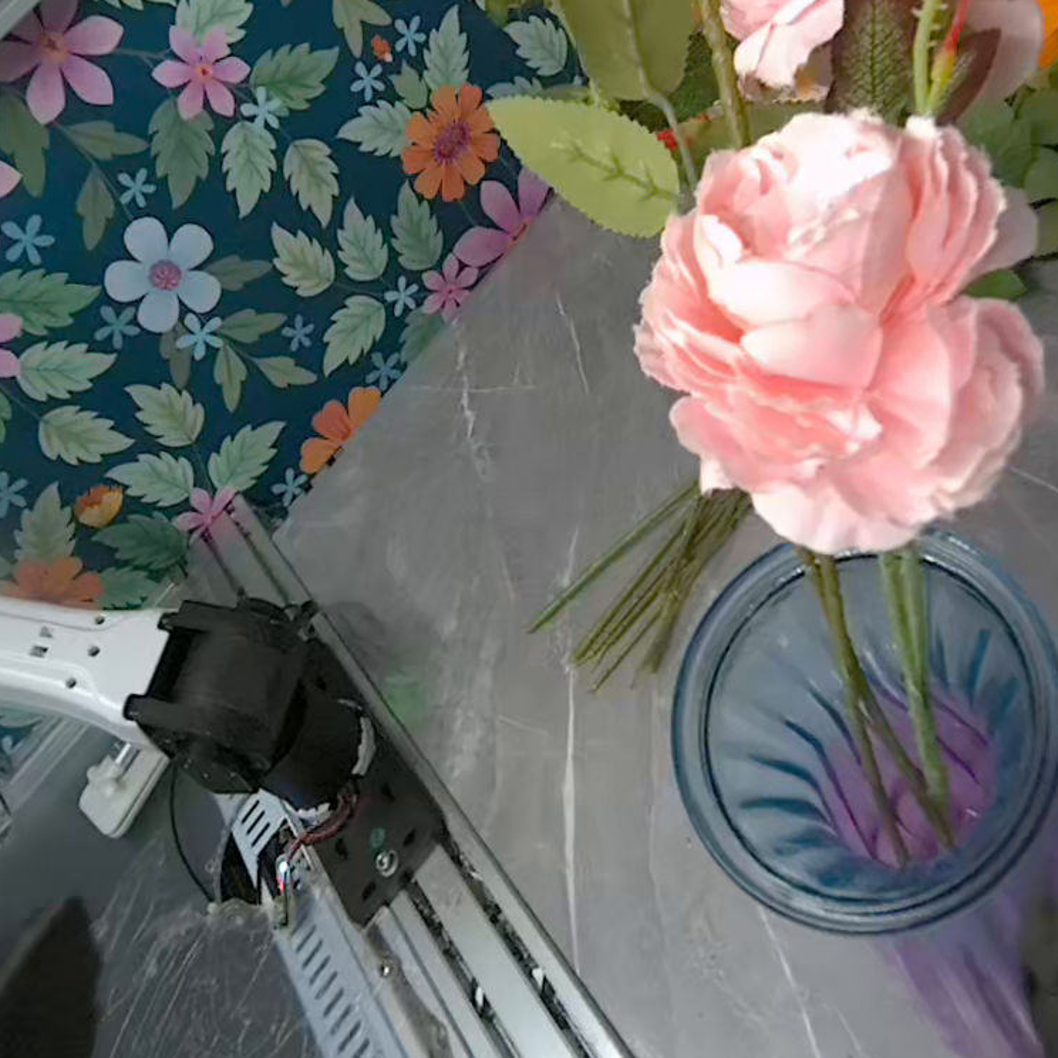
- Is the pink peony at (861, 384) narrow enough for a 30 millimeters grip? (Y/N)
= N
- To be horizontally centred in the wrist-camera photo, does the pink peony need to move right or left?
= left
